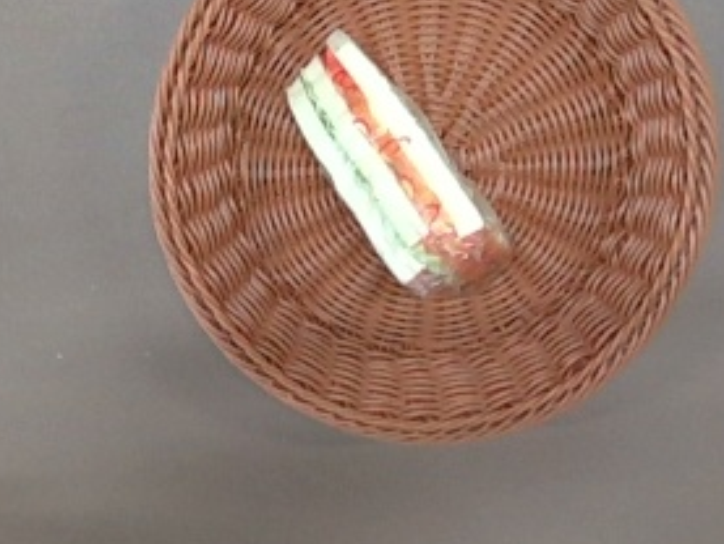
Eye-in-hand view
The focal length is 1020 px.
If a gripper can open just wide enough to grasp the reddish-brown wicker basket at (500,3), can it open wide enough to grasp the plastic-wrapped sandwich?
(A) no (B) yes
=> B
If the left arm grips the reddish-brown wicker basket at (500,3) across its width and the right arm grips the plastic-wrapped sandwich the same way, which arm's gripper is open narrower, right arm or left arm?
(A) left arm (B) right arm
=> B
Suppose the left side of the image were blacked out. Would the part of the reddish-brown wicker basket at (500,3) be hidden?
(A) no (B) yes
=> A
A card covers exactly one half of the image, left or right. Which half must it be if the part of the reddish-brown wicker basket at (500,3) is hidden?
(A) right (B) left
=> A
